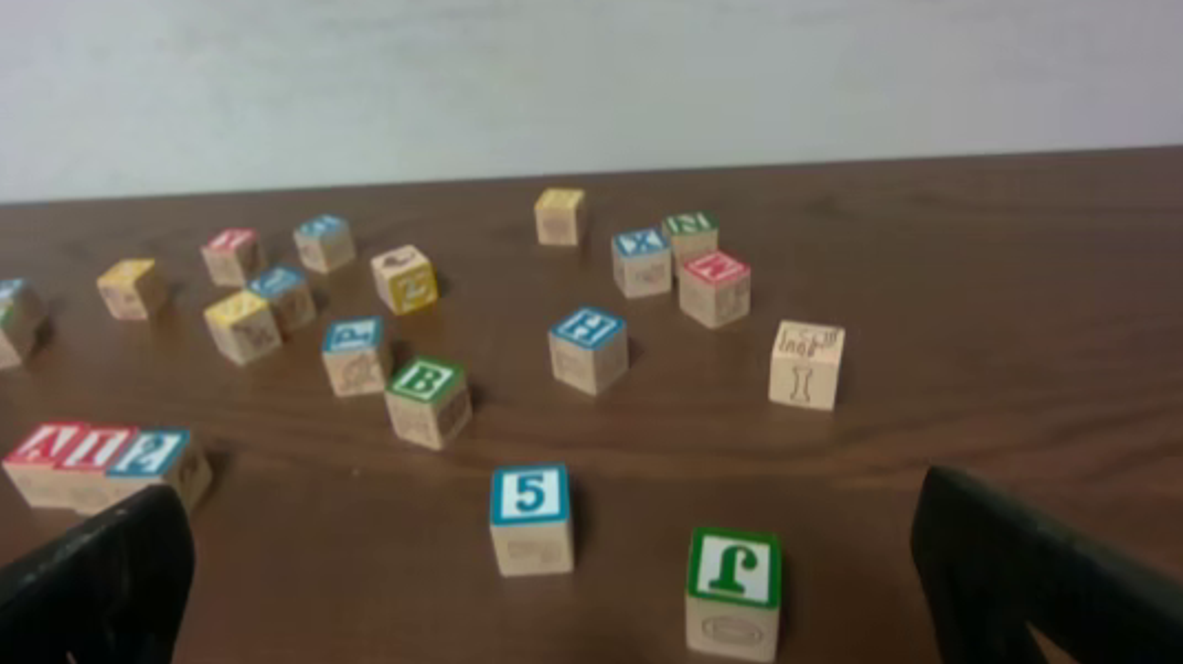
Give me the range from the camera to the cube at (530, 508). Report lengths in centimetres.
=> 27.4
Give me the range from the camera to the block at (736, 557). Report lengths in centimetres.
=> 24.4
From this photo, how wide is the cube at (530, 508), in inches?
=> 1.2
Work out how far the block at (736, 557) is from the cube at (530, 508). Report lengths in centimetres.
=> 7.7
